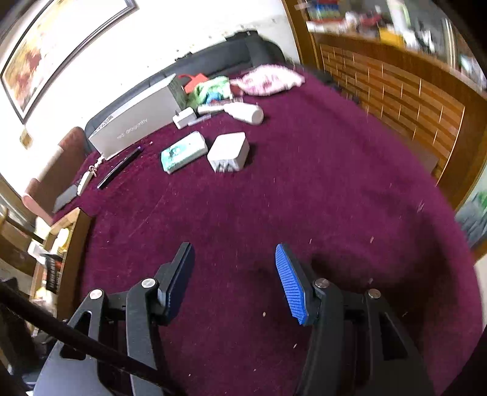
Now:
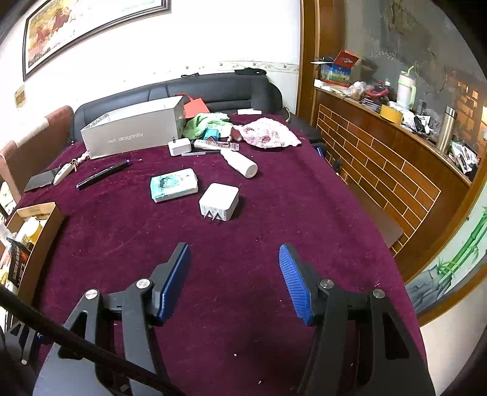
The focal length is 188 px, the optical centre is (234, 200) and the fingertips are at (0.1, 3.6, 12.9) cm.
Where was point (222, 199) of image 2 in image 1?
[229, 149]
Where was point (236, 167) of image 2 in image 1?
[242, 118]
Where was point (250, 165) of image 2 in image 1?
[254, 111]
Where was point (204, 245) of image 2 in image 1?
[218, 201]
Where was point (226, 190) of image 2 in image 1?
[233, 138]
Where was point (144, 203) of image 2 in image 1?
[159, 179]
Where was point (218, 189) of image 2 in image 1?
[224, 140]
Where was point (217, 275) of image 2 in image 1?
[234, 230]
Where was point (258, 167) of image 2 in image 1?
[265, 111]
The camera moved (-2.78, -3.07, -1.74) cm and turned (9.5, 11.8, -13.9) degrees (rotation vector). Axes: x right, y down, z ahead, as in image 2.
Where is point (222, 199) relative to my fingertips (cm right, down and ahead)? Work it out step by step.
In image 1: (229, 149)
Lens distortion: small
Corrected for the turn = (229, 149) rotated by (-9.5, -11.8, 13.9) degrees = (199, 176)
Disparity in x = 199 − 222 = -23 px
Pixels from centre = 199 − 234 = -35 px
Depth = (focal length × move right − pixels from centre × move ahead) / disparity = (188 × (-2.78) − (-35) × (-1.74)) / (-23) = (-522.64 − 60.9) / (-23) = -583.54 / (-23) = 25.4 cm
Right of the camera = (x − centre x) × depth / focal length = (222 − 234) × 25.4 / 188 = -1.6 cm
Down from the camera = (y − centre y) × depth / focal length = (199 − 200) × 25.4 / 188 = -0.1 cm
Offset = (right, down, depth) − fingertips = (-1.6, -0.1, 25.4) − (0.1, 3.6, 12.9) = (-1.7, -3.7, 12.5) cm
Between the fingers? no
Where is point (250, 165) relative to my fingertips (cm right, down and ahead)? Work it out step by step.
In image 1: (254, 111)
Lens distortion: too large to triangulate
Estimated depth ≈ 31.3 cm
Right of the camera = (x − centre x) × depth / focal length = (250 − 234) × 31.3 / 188 = 2.7 cm
Down from the camera = (y − centre y) × depth / focal length = (165 − 200) × 31.3 / 188 = -5.8 cm
Offset = (right, down, depth) − fingertips = (2.7, -5.8, 31.3) − (0.1, 3.6, 12.9) = (2.6, -9.4, 18.4) cm
Between the fingers? no
